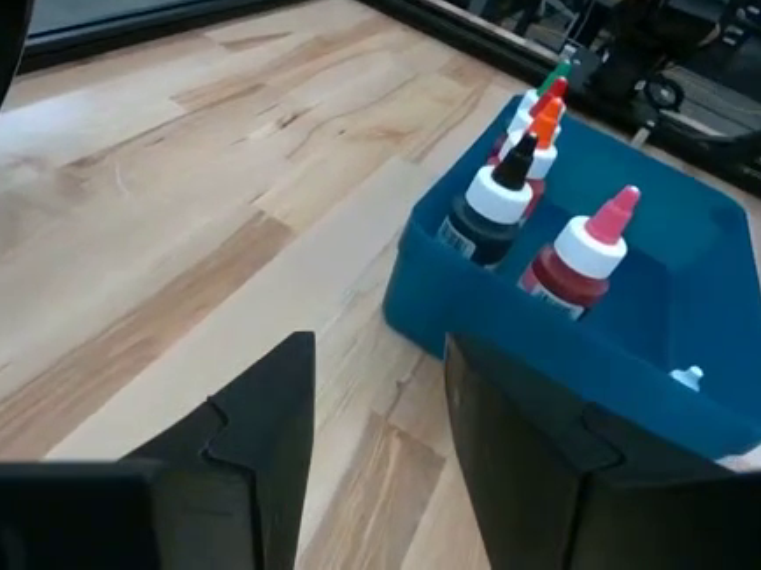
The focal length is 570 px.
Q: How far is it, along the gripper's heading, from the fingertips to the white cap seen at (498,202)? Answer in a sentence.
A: To be level with the white cap seen at (498,202), the gripper must still advance 6.1 inches.
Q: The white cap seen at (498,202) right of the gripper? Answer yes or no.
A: yes
